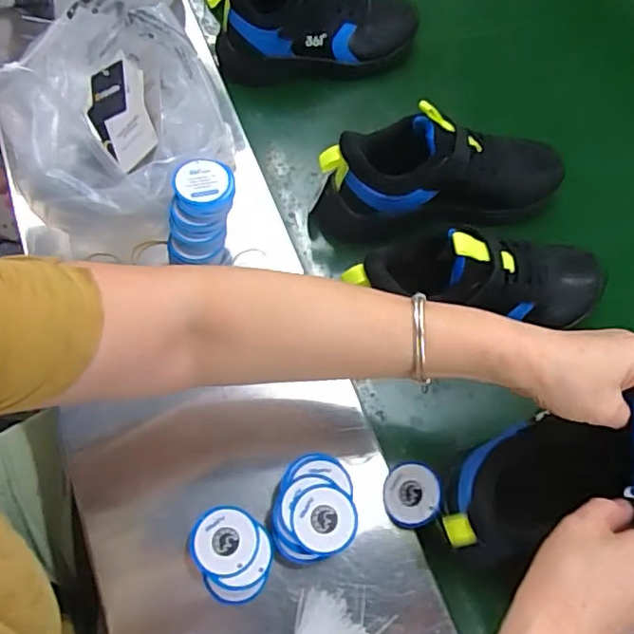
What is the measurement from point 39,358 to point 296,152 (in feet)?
1.38

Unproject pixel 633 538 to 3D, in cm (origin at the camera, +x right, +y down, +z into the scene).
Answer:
(18.2, 12.8, 33.9)

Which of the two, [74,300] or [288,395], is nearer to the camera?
[74,300]

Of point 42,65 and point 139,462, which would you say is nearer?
point 42,65

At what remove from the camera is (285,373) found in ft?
1.27

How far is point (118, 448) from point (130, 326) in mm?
314

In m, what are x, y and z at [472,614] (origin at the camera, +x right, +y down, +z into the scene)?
(0.124, 0.239, 0.471)

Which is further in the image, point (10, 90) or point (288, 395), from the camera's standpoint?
point (288, 395)

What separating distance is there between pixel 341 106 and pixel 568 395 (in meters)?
0.44

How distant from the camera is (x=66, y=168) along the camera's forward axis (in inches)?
19.81

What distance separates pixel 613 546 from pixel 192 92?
0.47m

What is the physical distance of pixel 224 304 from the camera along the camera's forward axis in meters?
0.36

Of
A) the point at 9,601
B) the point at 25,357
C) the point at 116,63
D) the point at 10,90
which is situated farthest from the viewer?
the point at 116,63

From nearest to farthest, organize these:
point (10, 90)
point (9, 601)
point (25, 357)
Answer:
point (25, 357)
point (9, 601)
point (10, 90)

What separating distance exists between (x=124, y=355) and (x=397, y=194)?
0.31 metres

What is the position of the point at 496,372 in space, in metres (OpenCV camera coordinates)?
(0.115, 0.036, 0.376)

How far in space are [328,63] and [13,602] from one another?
1.967 feet

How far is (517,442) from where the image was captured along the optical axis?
43.5 centimetres

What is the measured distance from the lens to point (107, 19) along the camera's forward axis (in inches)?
21.74

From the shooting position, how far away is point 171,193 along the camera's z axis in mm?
515

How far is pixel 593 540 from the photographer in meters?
0.35

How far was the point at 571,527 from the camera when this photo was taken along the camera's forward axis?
35.7 centimetres

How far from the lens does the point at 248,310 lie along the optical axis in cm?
36.2
